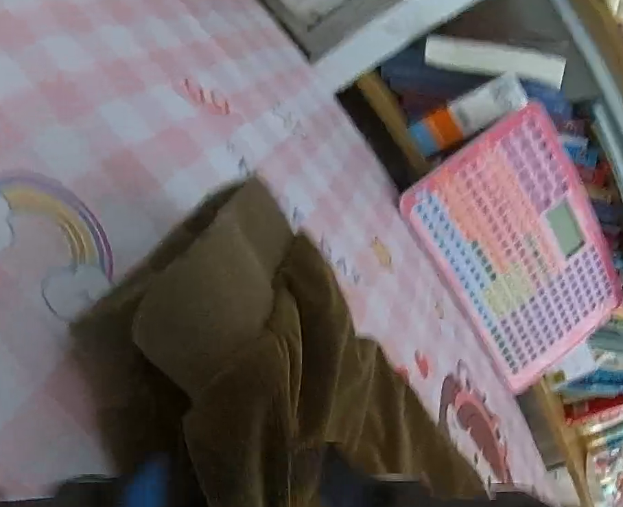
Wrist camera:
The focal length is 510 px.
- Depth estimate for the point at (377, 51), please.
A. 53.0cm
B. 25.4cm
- A. 53.0cm
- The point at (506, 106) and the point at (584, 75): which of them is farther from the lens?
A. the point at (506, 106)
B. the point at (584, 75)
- B. the point at (584, 75)
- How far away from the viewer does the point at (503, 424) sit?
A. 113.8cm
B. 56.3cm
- B. 56.3cm
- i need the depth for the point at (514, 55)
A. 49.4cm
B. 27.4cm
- A. 49.4cm
